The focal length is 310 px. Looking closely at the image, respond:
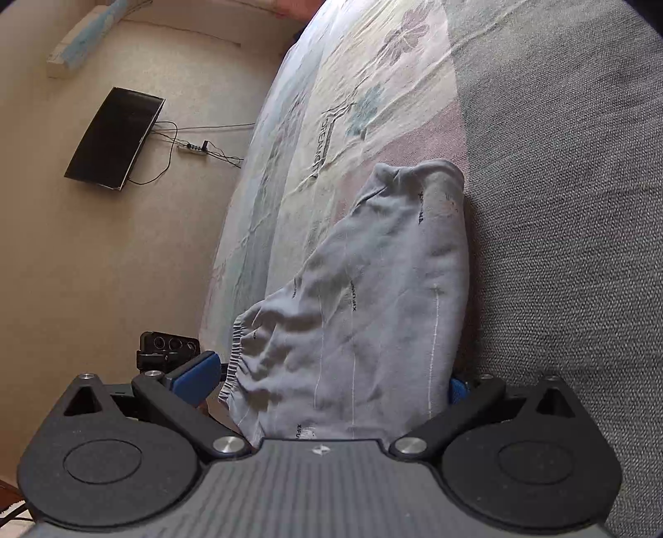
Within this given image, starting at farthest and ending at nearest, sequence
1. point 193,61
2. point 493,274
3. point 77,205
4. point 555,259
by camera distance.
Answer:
point 193,61 → point 77,205 → point 493,274 → point 555,259

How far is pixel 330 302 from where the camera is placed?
0.741ft

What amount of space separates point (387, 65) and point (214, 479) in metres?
0.36

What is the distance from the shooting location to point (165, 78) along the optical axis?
5.497ft

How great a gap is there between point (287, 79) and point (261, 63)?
1.69 meters

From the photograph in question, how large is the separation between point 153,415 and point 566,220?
157mm

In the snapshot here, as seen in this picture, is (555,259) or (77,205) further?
(77,205)

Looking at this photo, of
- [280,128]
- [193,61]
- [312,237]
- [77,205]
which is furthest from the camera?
[193,61]

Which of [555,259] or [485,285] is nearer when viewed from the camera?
[555,259]

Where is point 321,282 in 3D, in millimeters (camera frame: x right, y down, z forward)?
(0, -1, 241)

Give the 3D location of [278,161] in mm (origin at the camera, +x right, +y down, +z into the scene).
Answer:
(-88, -256, 604)

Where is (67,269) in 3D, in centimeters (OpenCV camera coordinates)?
(-147.1, -9.0, 135.0)

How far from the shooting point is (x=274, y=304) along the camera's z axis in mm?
309

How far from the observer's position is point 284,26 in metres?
1.90

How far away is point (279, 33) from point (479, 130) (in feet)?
9.04

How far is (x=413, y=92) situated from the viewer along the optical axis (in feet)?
0.70

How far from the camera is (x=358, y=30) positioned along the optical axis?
379mm

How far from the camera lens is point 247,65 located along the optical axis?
77.97 inches

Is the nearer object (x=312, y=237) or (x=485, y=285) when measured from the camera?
(x=485, y=285)

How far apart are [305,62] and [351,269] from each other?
0.79 m

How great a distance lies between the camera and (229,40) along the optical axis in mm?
1916

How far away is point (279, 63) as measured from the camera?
212.5 cm

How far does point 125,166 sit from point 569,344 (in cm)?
199.8
